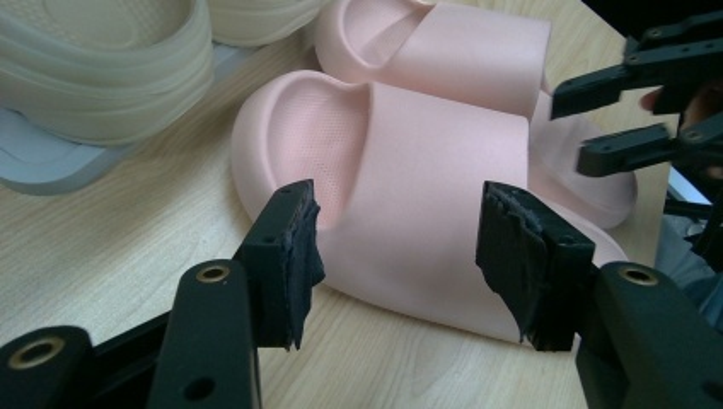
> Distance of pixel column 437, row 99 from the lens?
18.7 centimetres
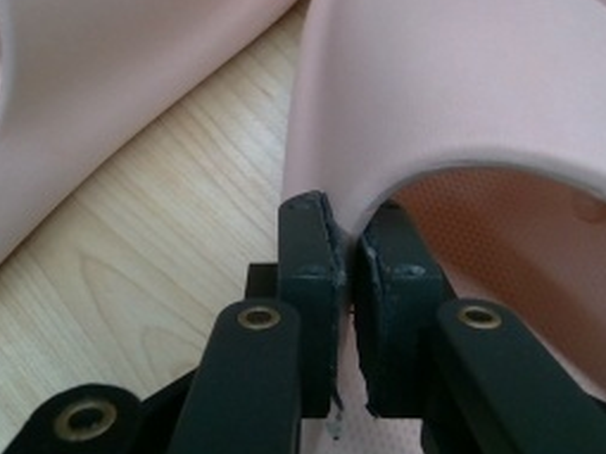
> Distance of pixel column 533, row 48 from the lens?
10.1 centimetres
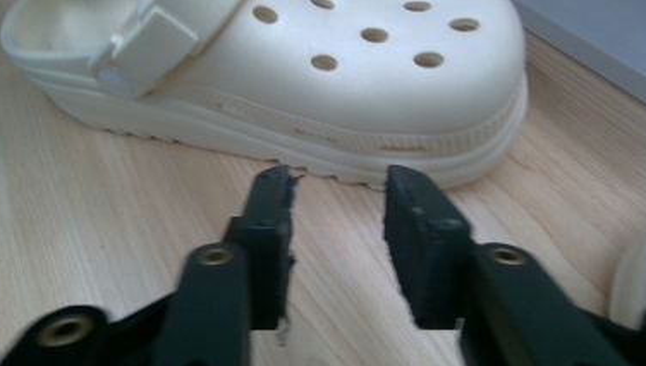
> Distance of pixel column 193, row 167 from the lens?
19.8 centimetres
